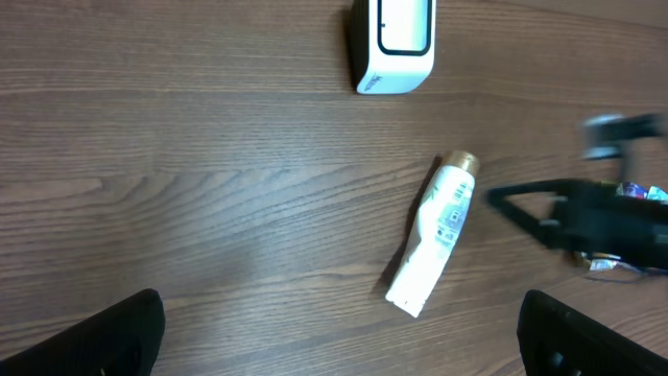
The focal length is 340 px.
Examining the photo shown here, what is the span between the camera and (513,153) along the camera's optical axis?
519 mm

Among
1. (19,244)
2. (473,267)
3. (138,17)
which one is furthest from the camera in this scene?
(473,267)

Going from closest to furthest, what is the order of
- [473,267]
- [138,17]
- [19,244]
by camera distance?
[19,244], [138,17], [473,267]

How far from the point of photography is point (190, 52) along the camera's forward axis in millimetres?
365

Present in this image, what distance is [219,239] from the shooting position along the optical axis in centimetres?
35.4

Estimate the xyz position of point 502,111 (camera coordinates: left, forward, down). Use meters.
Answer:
(-0.257, 0.522, -0.121)

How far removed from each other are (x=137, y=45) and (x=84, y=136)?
0.107 metres

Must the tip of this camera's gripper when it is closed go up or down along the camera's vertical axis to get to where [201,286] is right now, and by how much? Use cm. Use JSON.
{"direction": "down", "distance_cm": 6.5}

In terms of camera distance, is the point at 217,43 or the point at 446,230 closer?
the point at 217,43

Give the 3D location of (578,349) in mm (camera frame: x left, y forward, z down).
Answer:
(-50, 70, 33)

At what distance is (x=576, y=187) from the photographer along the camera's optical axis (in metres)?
0.283

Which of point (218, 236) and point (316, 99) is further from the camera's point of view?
point (316, 99)

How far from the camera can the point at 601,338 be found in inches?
2.67

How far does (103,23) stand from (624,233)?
523 mm

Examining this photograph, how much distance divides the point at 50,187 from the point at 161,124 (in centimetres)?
11.1

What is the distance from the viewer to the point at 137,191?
332mm

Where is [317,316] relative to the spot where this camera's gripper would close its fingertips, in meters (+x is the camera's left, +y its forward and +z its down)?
(0.020, 0.285, 0.110)

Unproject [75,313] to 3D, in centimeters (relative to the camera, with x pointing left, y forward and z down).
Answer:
(23.5, 30.2, 11.2)

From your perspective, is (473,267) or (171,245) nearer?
(171,245)

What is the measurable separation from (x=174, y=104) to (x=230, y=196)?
0.112m

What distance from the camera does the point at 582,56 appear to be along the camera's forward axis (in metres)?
0.611

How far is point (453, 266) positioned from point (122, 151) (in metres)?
0.413

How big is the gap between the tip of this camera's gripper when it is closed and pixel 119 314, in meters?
0.052

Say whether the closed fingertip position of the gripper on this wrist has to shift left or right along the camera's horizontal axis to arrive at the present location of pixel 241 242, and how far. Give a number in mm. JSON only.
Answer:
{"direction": "left", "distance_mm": 100}

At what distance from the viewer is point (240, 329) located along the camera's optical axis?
13.78 inches

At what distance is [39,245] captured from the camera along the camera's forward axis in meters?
0.299
